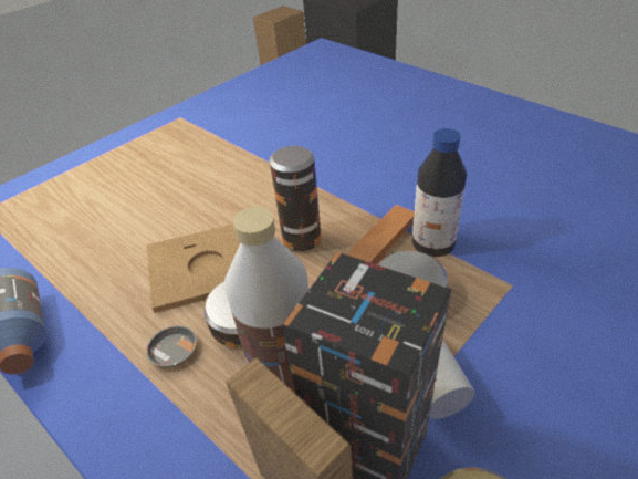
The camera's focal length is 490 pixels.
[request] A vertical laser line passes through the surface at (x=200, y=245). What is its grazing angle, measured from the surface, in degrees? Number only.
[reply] 89
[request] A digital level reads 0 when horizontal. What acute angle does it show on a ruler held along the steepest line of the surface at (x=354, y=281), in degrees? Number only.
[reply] 0
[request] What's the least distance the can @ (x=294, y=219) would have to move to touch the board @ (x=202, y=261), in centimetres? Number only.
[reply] 3
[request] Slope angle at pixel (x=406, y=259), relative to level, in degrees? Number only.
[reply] 0
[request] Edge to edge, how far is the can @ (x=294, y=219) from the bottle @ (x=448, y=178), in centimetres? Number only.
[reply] 12
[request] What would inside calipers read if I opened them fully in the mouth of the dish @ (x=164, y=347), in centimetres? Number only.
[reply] 5
